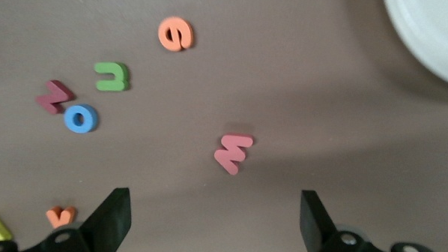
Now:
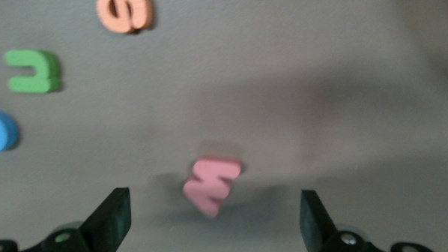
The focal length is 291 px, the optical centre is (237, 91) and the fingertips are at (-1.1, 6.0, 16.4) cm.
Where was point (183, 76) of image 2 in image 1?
[214, 79]
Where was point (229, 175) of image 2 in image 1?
[245, 145]
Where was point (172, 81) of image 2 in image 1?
[207, 83]
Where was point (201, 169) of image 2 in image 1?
[225, 142]
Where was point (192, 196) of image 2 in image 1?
[220, 160]
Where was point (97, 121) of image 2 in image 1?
[154, 110]
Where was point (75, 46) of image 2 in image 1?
[141, 59]
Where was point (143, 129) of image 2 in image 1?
[186, 115]
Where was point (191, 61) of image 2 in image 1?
[219, 69]
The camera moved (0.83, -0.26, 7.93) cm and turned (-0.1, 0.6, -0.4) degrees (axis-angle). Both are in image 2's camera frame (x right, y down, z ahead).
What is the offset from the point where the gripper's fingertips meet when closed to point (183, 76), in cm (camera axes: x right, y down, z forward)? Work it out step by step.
Same point in image 1: (214, 79)
Lens distortion: small
Without the rotation = (214, 79) rotated by (0.1, -0.6, 0.4) degrees = (211, 78)
Shift in x = 211 - 183 = 28 px
Pixels from centre = 211 - 237 = -26 px
Depth = (focal length · move right - pixels from centre · move ahead) / shift = (291 · 0.83 - (-26) · 7.93) / 28 = (241.53 - (-206.18)) / 28 = 447.71 / 28 = 16.0 cm
Right of the camera = (x - centre x) · depth / focal length = (183 - 237) · 16.0 / 291 = -3.0 cm
Down from the camera = (y - centre y) · depth / focal length = (76 - 91) · 16.0 / 291 = -0.8 cm
Offset = (right, down, depth) - fingertips = (-3.0, -0.8, 16.0) - (-1.1, 6.0, 16.4) = (-1.9, -6.8, -0.4) cm
If I closed now, would that point be between the fingertips? no
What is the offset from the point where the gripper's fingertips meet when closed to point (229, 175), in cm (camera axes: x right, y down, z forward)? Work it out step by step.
Same point in image 1: (245, 145)
Lens distortion: small
Without the rotation = (245, 145) rotated by (0.1, -0.6, 0.4) degrees = (242, 145)
Shift in y = 145 - 175 = -30 px
Pixels from centre = 145 - 91 = 54 px
Depth = (focal length · move down - pixels from centre · move ahead) / shift = (291 · (-0.26) - 54 · 7.93) / (-30) = (-75.66 - 428.22) / (-30) = -503.88 / (-30) = 16.8 cm
Right of the camera = (x - centre x) · depth / focal length = (229 - 237) · 16.8 / 291 = -0.5 cm
Down from the camera = (y - centre y) · depth / focal length = (175 - 91) · 16.8 / 291 = 4.8 cm
Offset = (right, down, depth) - fingertips = (-0.5, 4.8, 16.8) - (-1.1, 6.0, 16.4) = (0.6, -1.2, 0.4) cm
If I closed now, would that point be between the fingertips? maybe
